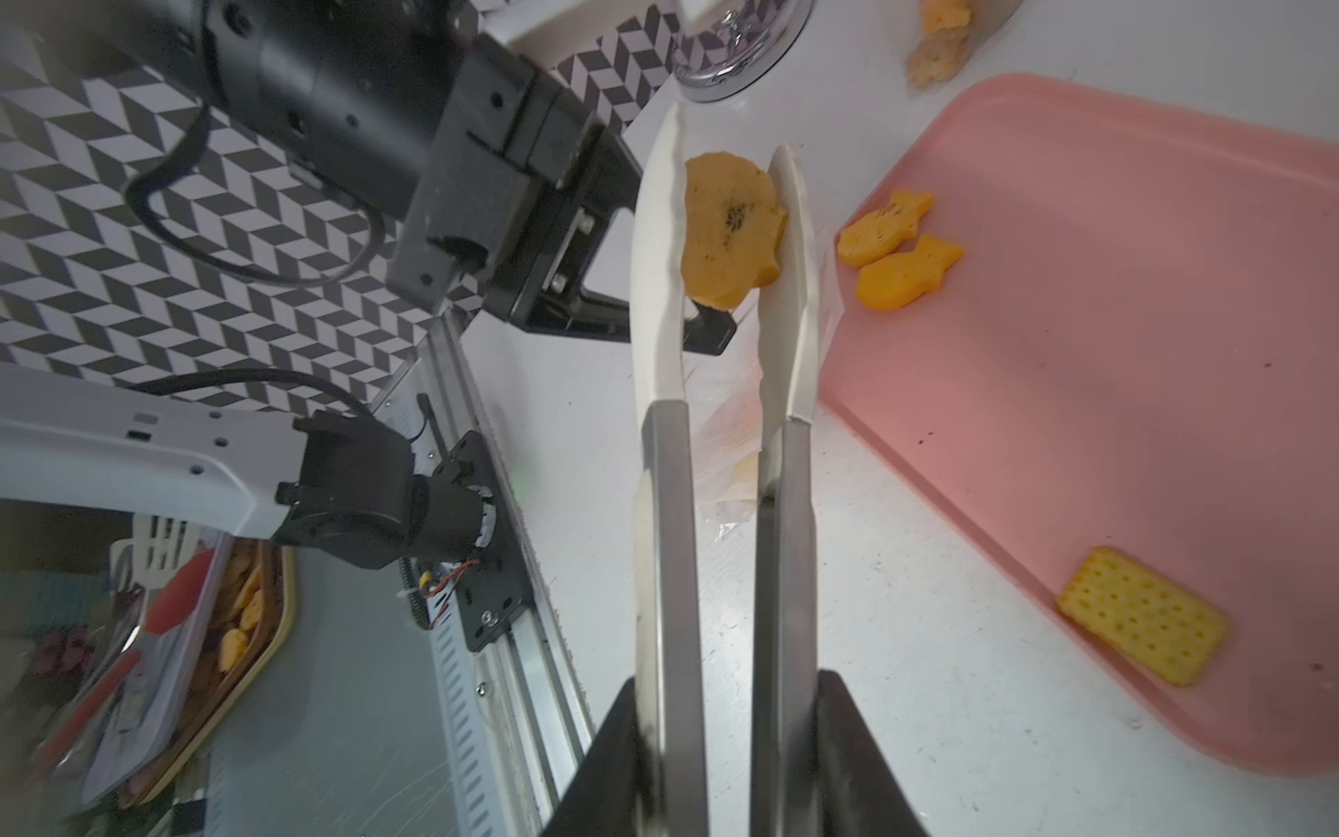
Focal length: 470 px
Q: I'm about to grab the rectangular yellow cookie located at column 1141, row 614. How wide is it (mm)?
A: Approx. 32 mm.
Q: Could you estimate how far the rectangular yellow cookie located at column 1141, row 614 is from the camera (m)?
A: Approx. 0.186 m.
